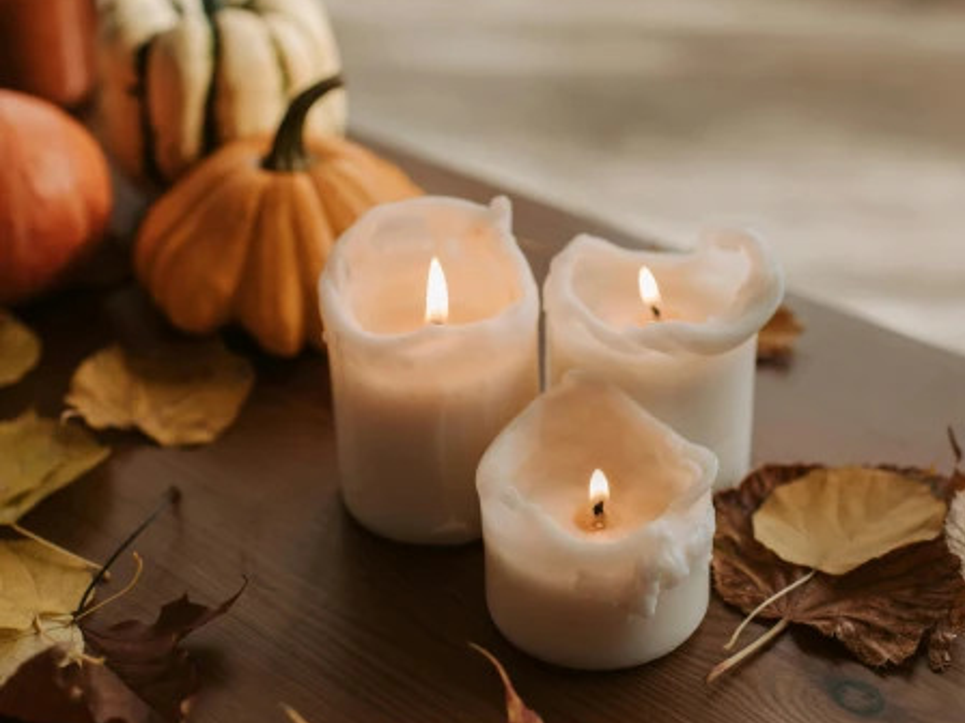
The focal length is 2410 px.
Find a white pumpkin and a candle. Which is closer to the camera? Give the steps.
White pumpkin: pixel (210, 61), depth ~ 92.4 cm
Candle: pixel (425, 358), depth ~ 72.8 cm
Comparison: 72.8 < 92.4
Closer: candle
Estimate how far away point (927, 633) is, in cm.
71.0
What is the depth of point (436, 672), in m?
0.705
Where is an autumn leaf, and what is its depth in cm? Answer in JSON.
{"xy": [856, 594], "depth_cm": 72.4}
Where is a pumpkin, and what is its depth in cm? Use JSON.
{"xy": [261, 231], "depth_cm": 84.8}
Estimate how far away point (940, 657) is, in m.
0.704
